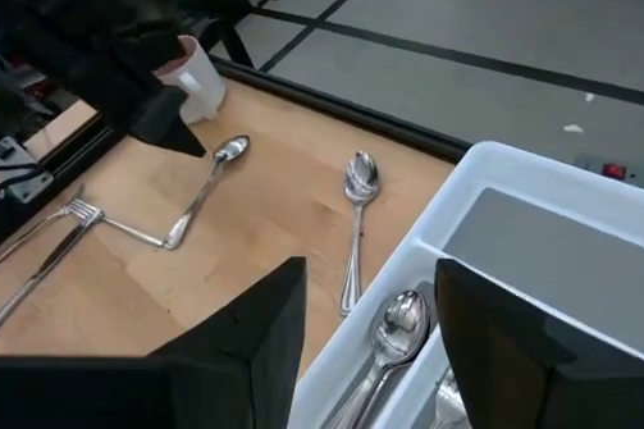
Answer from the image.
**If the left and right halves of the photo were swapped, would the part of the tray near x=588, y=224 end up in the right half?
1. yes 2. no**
2

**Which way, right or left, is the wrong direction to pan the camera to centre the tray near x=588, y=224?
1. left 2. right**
1

